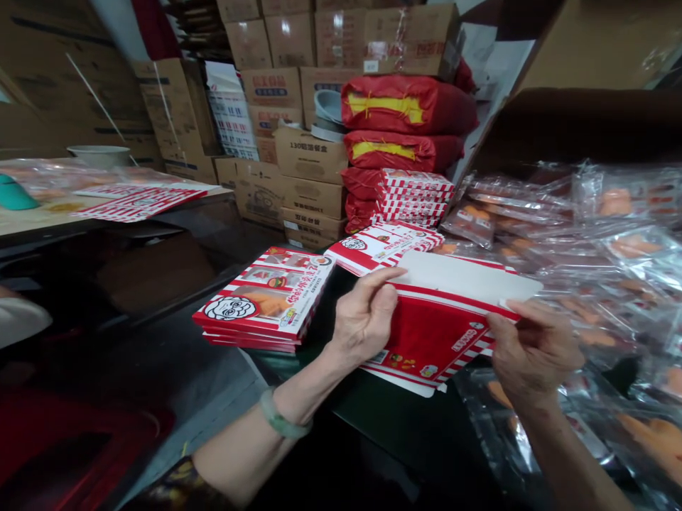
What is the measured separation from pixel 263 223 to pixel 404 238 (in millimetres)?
1680

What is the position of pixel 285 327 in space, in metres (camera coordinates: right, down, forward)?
(-0.066, 0.117, 0.281)

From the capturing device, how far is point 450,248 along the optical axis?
0.56 metres

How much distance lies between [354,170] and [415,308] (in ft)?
3.85

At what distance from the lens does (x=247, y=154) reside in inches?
75.44

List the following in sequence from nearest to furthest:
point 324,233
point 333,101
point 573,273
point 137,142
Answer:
point 573,273 < point 333,101 < point 324,233 < point 137,142

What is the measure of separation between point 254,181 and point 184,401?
1710mm

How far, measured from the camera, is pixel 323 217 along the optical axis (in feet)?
5.03

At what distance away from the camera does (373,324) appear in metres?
0.19

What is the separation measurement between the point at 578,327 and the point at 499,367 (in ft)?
1.13

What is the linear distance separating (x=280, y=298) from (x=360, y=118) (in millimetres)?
1115

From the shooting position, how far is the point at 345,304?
0.638 ft

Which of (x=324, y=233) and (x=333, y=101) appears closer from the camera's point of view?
(x=333, y=101)

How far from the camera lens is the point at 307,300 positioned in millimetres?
323

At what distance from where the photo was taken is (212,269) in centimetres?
137.5

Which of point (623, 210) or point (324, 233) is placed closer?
point (623, 210)

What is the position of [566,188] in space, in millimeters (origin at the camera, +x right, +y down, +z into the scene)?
(631, -251, 548)

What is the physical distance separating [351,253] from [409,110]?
2.965 feet

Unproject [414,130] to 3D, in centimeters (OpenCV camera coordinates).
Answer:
(31.0, -69.5, 89.7)

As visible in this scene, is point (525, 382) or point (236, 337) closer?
point (525, 382)

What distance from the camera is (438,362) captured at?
10.03 inches

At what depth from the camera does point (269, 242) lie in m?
2.08

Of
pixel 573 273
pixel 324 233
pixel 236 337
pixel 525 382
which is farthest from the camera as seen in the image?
pixel 324 233
